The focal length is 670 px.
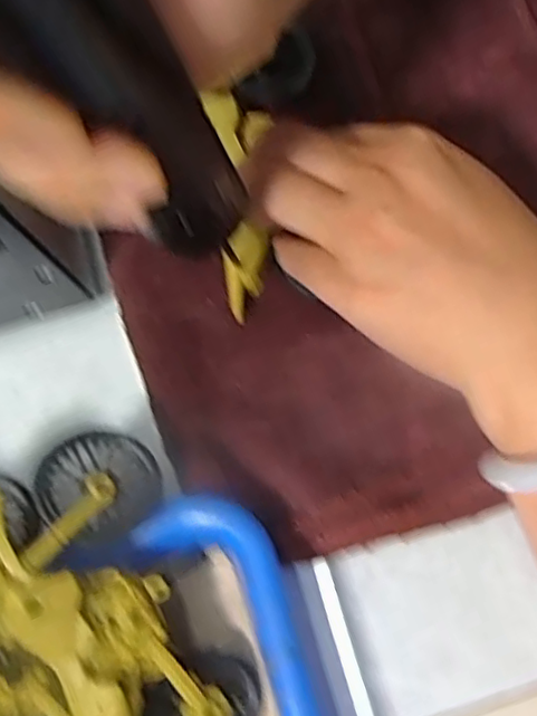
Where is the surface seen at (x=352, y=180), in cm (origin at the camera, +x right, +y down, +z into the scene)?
(2.7, -5.3, 21.7)

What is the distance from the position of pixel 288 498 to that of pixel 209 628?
58 millimetres

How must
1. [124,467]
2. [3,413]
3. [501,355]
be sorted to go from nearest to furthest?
1. [501,355]
2. [124,467]
3. [3,413]

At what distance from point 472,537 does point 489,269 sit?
104mm

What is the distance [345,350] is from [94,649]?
0.136 metres

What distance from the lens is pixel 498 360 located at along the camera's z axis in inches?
7.83

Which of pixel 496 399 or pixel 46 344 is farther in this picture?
pixel 46 344

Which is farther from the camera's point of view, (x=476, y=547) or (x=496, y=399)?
(x=476, y=547)

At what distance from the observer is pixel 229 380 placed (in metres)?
0.262

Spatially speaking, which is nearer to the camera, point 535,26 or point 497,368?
point 497,368

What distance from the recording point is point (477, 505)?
9.27 inches

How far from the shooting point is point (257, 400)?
0.257m

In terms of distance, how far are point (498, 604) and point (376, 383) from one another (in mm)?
96

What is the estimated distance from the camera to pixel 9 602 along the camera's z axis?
0.207m

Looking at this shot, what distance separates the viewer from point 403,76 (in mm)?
298

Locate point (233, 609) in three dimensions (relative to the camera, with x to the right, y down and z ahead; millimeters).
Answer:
(-13, 94, 243)

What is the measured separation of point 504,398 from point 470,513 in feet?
0.192

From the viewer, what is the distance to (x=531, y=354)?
0.194m

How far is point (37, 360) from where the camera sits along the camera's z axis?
291mm

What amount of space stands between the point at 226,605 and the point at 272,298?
11.9 centimetres

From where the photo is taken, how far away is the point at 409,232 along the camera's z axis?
8.15 inches

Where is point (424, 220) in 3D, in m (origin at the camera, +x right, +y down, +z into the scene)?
(0.048, -0.040, 0.207)

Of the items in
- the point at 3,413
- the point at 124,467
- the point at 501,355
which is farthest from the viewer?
the point at 3,413
